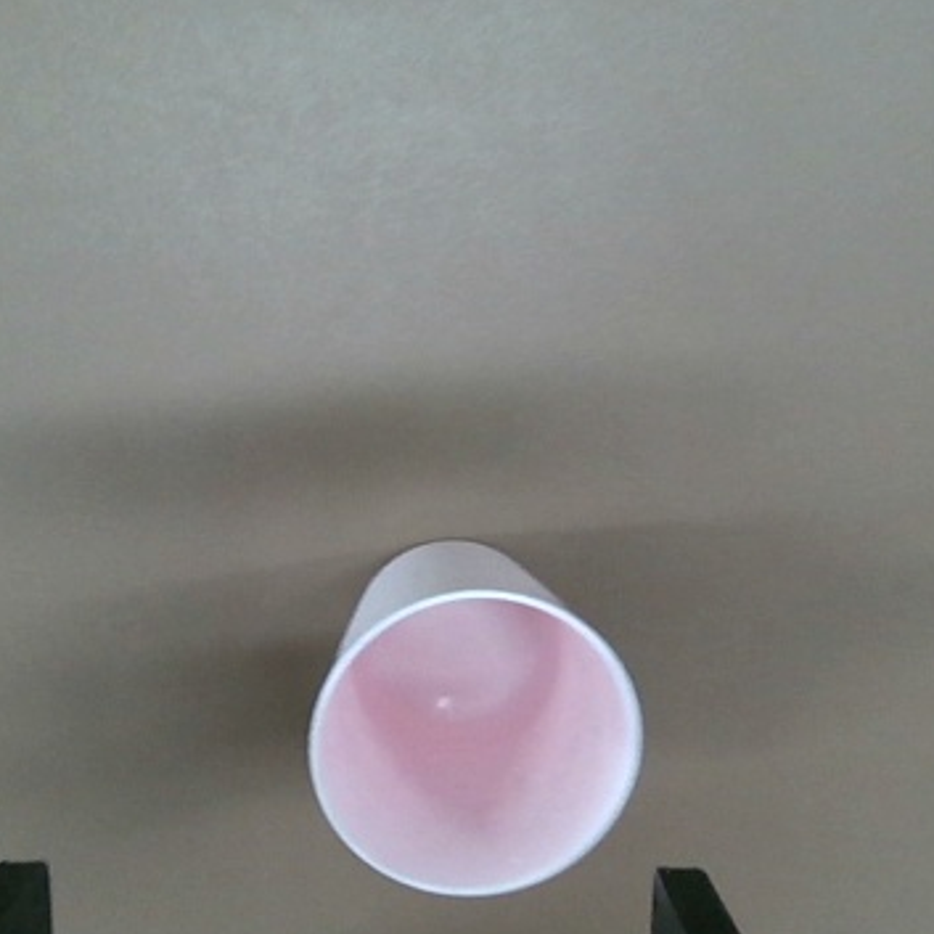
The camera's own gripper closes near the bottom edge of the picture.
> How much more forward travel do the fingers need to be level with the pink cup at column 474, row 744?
Roughly 0.136 m.
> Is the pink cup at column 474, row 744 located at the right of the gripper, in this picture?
Yes.
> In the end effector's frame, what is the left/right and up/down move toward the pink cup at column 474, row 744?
0.026 m right / 0.021 m down.
